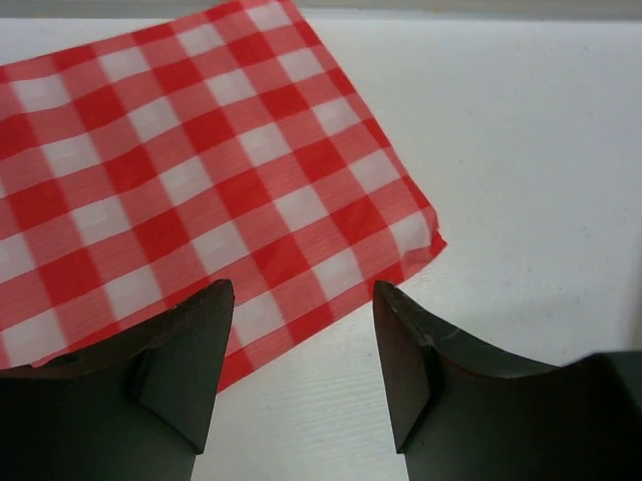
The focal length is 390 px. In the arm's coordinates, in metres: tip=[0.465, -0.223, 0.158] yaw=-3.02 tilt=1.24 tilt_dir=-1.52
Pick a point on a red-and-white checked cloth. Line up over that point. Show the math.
Red-and-white checked cloth: pixel (202, 170)
Where the gripper would land: (278, 333)
Error right in the image ≈ -0.063 m
Error up in the image ≈ 0.122 m
Image right, in the arm's axes = (cos(yaw), sin(yaw)) = (cos(-3.02), sin(-3.02)) = (-0.993, -0.121)
Image up, in the arm's axes = (-sin(yaw), cos(yaw)) = (0.121, -0.993)
Move = error right · image right + error up · image up = -0.063 · (-0.993, -0.121) + 0.122 · (0.121, -0.993) = (0.077, -0.114) m
Target = tip + move = (0.465, -0.223) + (0.077, -0.114) = (0.542, -0.337) m
Distance to move = √(0.077² + (-0.114)²) = 0.138 m
Lined up already (within 0.02 m)? 0.138 ≥ 0.02, so no
